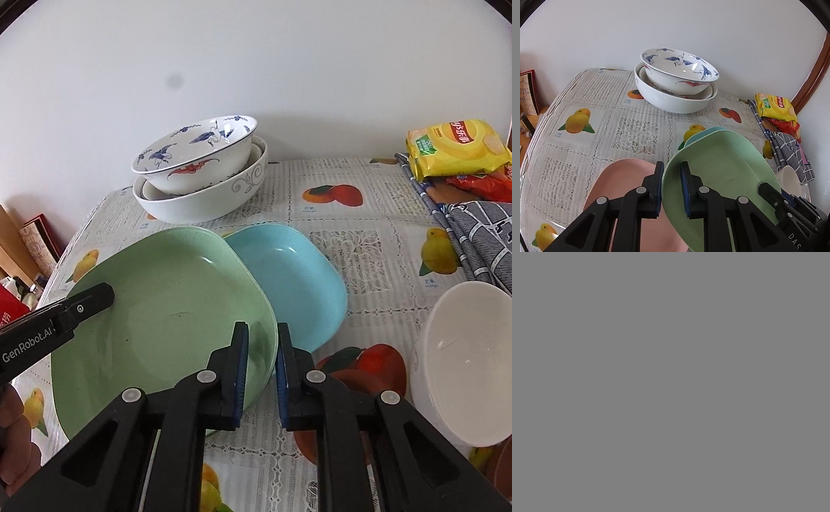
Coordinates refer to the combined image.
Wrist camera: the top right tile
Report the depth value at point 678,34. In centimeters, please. 30.6 cm.
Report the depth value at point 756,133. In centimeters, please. 34.6 cm.
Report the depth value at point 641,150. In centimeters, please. 21.1 cm.
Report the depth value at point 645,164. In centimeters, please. 17.1 cm.
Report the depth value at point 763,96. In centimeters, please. 39.0 cm.
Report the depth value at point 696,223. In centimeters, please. 9.8 cm.
